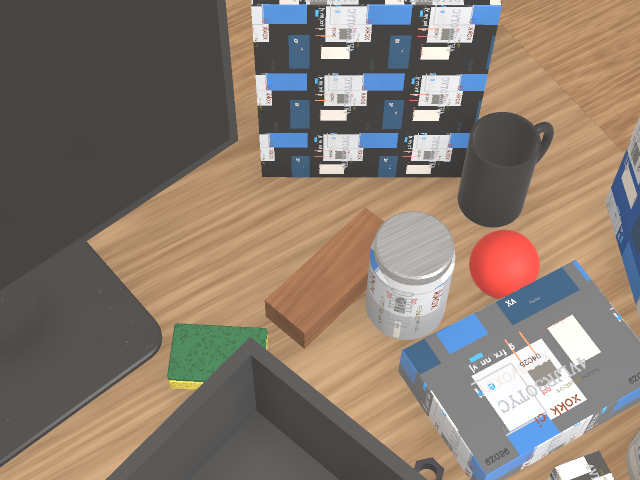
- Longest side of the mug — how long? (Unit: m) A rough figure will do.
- approximately 0.12 m
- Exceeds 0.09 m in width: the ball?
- no
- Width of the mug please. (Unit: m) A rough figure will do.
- approximately 0.06 m
